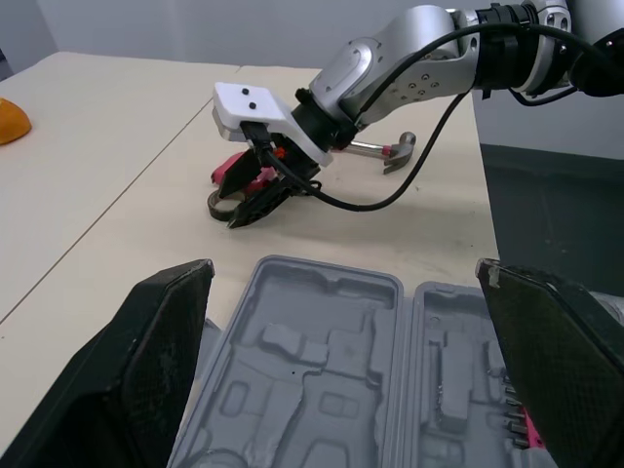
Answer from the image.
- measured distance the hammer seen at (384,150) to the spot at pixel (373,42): 17.7 cm
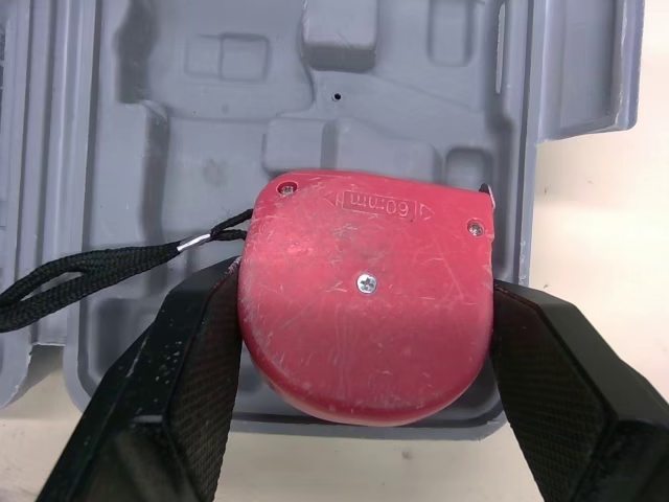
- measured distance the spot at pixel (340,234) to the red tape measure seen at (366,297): 1.6 cm
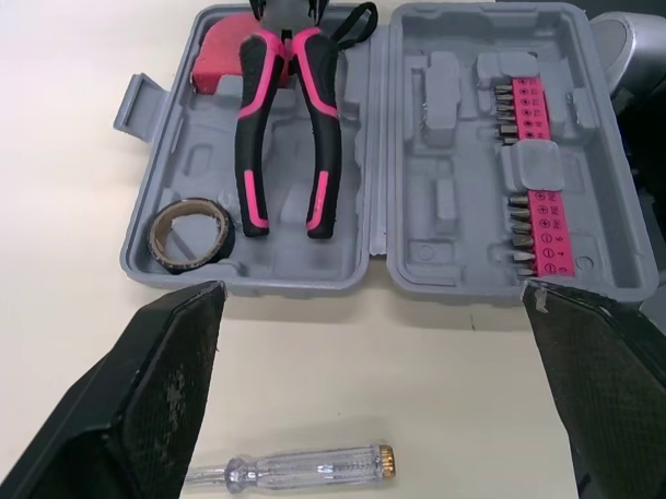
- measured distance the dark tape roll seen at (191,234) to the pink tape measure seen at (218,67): 10.9 cm
